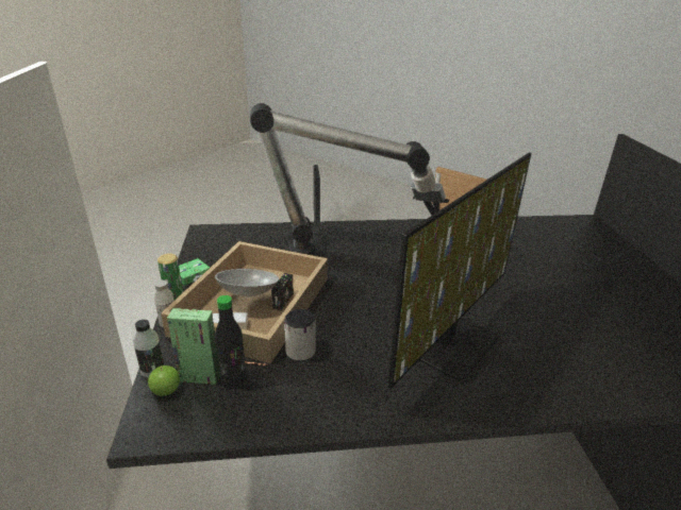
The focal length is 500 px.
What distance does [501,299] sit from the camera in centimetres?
147.1

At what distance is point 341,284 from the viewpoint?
1524 millimetres

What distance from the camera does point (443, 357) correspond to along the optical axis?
123.2 cm

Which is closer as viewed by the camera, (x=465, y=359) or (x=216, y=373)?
(x=216, y=373)

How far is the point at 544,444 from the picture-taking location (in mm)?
2158

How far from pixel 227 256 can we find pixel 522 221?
114.3 centimetres

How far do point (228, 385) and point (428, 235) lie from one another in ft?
1.894

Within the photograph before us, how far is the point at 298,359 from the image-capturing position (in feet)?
4.008

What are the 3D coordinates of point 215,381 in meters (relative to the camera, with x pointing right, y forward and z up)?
(-0.287, 1.152, -0.293)

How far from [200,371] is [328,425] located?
31.9cm

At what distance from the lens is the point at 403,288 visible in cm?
92.6

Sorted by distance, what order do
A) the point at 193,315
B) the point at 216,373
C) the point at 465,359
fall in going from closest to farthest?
1. the point at 193,315
2. the point at 216,373
3. the point at 465,359

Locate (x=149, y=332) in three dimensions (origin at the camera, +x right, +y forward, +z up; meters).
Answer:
(-0.430, 1.132, -0.174)

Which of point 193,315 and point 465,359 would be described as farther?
point 465,359

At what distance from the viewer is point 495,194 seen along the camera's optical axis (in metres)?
1.151

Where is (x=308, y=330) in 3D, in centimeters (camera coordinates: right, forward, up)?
(-7.6, 118.5, -18.1)

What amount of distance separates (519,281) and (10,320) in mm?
1443

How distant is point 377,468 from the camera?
2.049 metres

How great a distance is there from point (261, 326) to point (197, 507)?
1003 mm

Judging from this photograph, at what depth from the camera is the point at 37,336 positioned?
56.41 inches

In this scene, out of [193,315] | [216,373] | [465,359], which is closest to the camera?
[193,315]

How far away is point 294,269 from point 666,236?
122.6cm

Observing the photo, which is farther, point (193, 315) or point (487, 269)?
point (487, 269)
